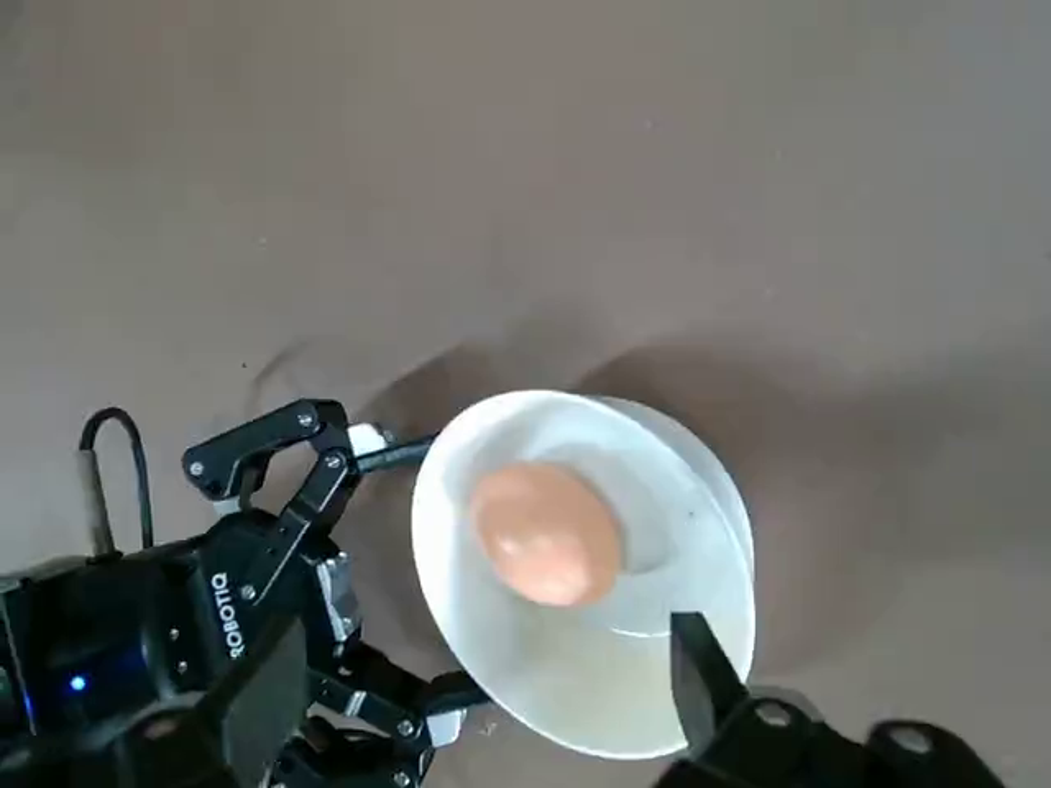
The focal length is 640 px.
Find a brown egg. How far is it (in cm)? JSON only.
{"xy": [546, 526], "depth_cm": 19.5}
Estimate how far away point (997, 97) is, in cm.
15.5
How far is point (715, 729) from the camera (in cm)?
10.4
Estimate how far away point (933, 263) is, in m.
0.168
